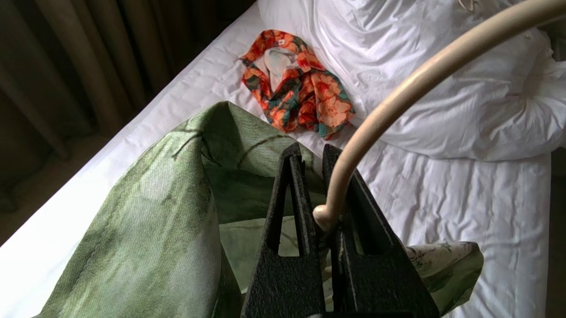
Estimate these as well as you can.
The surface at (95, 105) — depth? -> The surface at (95, 105) sits about 1558mm away.
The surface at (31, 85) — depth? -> The surface at (31, 85) sits about 1479mm away.
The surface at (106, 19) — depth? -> The surface at (106, 19) sits about 1447mm away.
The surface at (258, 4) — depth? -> The surface at (258, 4) sits about 1308mm away.
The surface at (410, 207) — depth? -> The surface at (410, 207) sits about 852mm away.
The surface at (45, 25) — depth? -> The surface at (45, 25) sits about 1413mm away.
